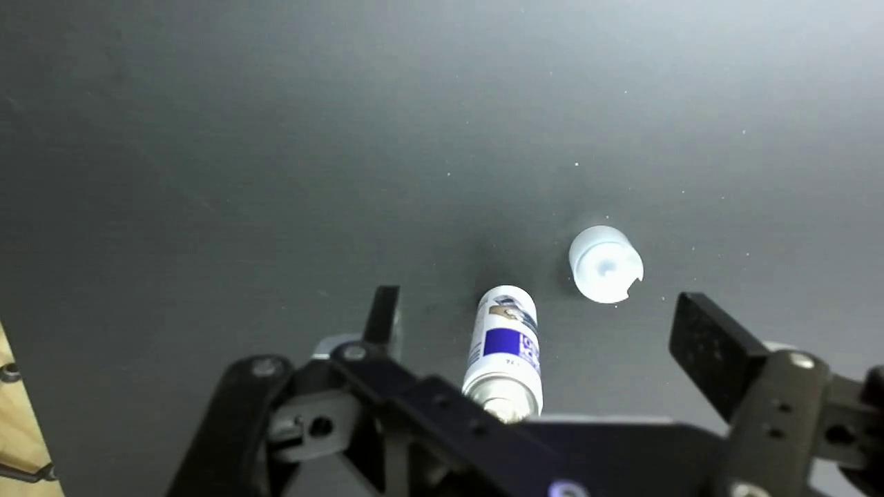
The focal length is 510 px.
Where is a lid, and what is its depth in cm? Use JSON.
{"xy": [606, 266], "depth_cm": 44.9}
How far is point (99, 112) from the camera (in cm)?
52.1
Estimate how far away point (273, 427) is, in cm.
9.8
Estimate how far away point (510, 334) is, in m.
0.419
